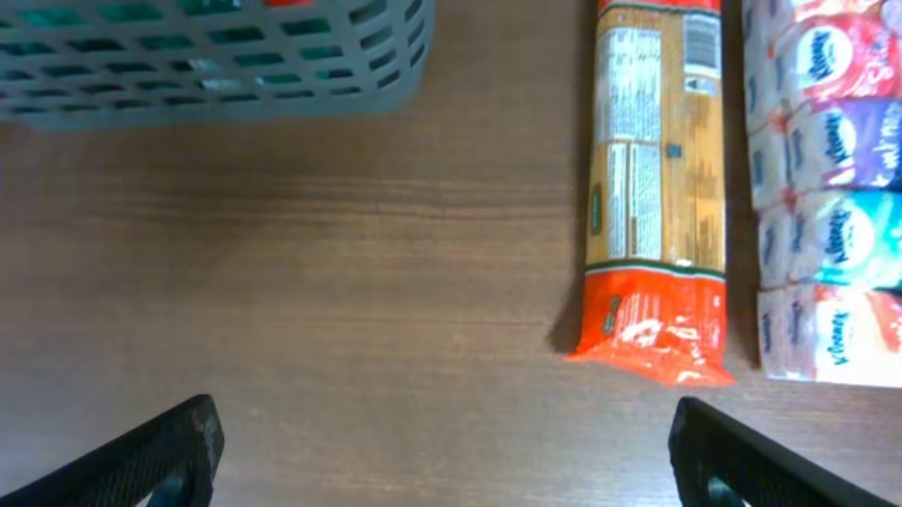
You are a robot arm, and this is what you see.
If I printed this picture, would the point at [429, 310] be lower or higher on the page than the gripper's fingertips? higher
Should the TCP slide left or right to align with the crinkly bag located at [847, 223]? right
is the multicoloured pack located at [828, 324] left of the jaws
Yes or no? no
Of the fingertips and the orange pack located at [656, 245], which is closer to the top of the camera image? the orange pack located at [656, 245]
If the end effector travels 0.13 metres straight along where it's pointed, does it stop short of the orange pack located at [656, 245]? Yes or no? yes
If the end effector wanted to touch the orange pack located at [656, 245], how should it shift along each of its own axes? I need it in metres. 0.123 metres right / 0.038 metres down / 0.178 metres forward
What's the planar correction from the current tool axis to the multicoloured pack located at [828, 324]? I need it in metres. 0.200 metres right / 0.063 metres down
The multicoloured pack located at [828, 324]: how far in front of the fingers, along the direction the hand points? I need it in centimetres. approx. 13.1 centimetres
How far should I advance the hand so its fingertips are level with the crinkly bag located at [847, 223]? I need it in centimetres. approx. 15.6 centimetres
